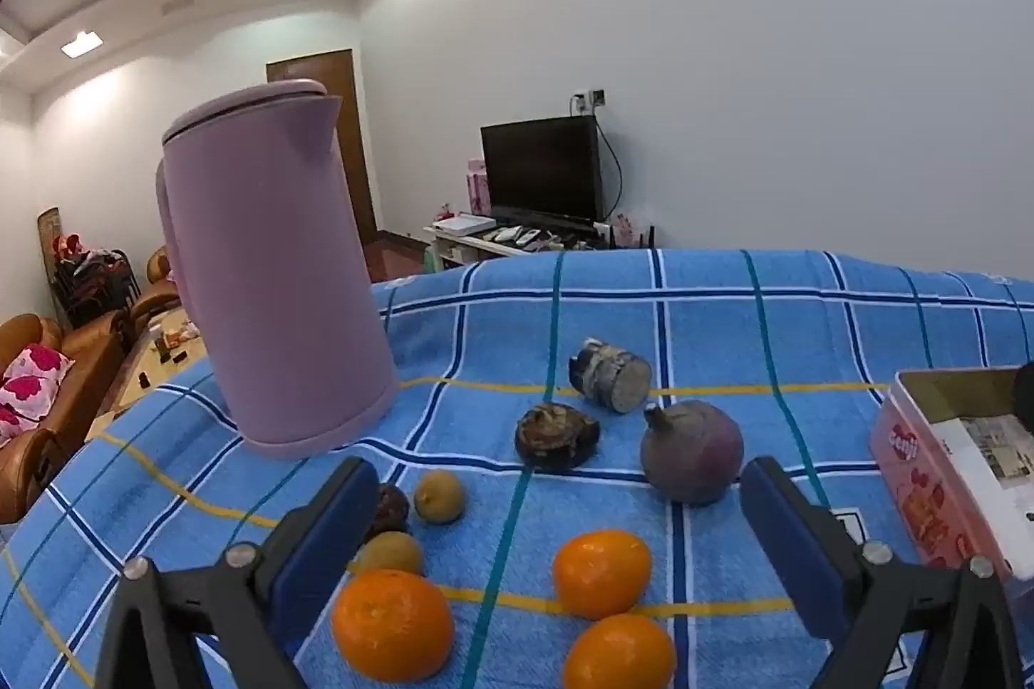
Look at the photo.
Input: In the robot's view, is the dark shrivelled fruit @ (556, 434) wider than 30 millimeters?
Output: Yes
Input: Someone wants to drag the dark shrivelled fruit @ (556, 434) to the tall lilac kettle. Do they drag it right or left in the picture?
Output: Left
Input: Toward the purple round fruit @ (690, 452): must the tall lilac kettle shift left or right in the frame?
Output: Right
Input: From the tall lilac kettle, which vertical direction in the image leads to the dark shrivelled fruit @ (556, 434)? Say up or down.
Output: Down
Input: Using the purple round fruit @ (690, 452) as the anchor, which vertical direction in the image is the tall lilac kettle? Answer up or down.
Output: Up
